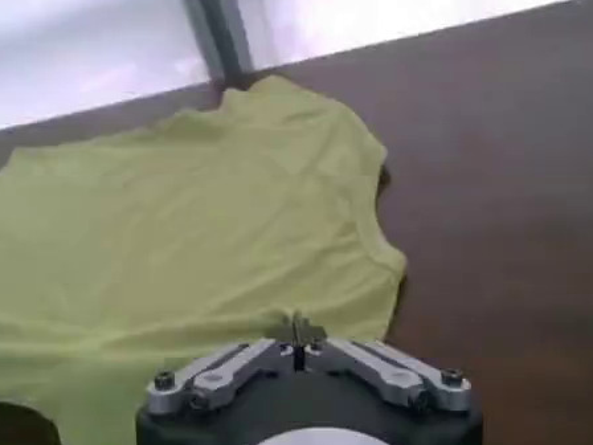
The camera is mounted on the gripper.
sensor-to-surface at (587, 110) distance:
45 centimeters
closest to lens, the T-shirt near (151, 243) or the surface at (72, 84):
the T-shirt near (151, 243)
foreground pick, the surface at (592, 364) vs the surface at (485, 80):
the surface at (592, 364)
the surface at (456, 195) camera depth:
39 centimeters
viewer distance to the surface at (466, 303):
30 centimeters
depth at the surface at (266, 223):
41 centimeters
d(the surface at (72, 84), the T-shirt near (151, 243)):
66 centimeters
